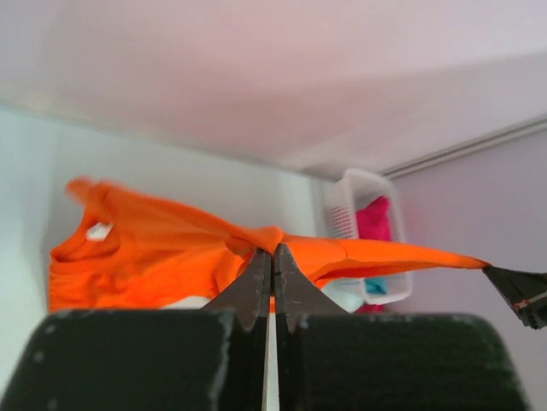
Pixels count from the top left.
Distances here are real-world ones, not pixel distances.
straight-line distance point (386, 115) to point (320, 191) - 32.6 cm
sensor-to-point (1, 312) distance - 41.7 cm
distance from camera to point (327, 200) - 93.6 cm
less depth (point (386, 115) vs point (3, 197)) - Point (3, 197)
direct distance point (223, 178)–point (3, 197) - 37.4 cm
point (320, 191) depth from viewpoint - 94.7 cm
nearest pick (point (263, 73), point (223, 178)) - Point (263, 73)
